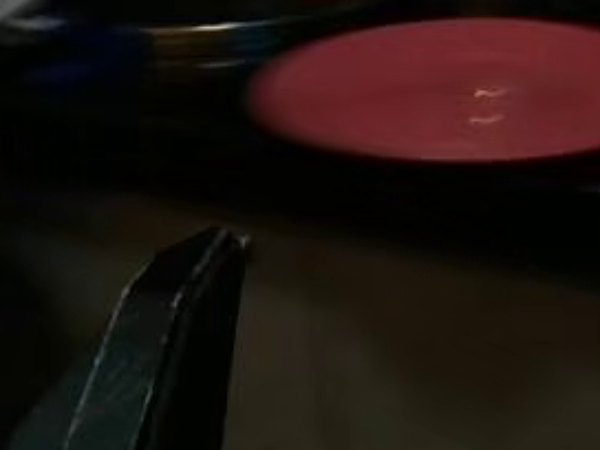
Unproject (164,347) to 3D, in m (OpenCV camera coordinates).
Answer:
(-0.012, 0.010, 0.080)

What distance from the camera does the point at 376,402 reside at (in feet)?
1.677

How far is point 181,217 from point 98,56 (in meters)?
0.143

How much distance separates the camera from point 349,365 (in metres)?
0.508

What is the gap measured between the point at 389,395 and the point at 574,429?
10.4 cm

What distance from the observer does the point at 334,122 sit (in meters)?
0.429

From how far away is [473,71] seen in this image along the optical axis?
498mm

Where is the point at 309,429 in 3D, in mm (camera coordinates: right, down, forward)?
(7, 121, 548)

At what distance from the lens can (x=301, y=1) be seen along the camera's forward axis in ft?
2.045

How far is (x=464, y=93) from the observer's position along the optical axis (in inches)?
18.34

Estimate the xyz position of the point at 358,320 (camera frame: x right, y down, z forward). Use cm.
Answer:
(3.2, 5.1, 49.0)

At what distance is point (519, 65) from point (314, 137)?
0.168 metres

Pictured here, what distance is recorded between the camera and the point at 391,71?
1.647ft

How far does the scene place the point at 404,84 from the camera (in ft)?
1.587

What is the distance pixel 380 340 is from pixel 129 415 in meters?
0.421

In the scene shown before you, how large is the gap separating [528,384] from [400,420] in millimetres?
86

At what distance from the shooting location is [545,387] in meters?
0.446

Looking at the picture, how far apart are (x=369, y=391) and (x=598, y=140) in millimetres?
207
